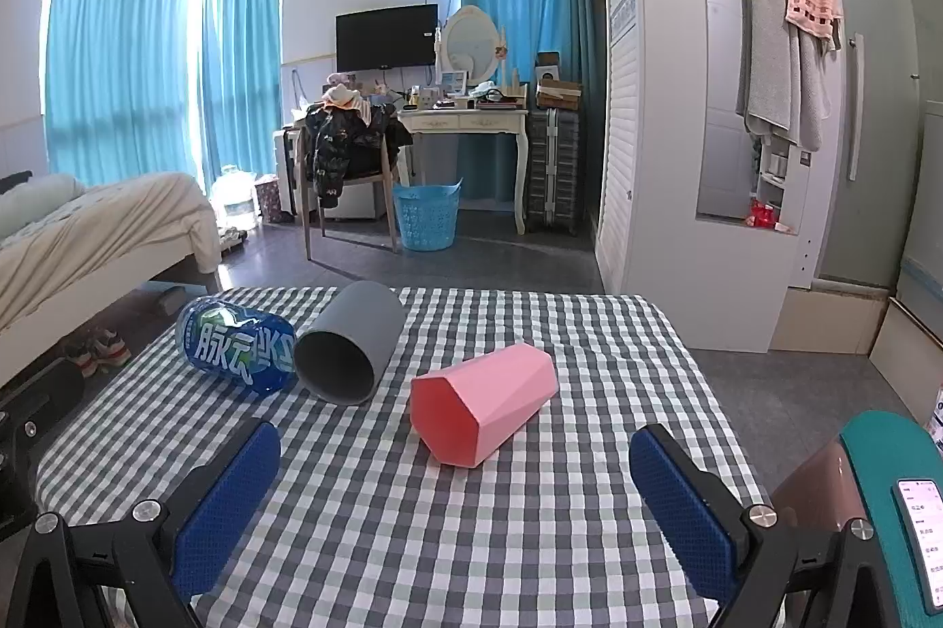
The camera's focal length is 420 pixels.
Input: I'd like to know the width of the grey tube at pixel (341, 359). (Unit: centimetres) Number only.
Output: 6.6
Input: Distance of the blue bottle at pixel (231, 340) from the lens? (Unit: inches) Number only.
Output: 11.9
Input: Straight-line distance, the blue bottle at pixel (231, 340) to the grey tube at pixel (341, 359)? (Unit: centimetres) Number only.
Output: 10.0
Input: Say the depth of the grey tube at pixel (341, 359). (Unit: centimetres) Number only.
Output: 36.2
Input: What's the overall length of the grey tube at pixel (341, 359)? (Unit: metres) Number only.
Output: 0.109
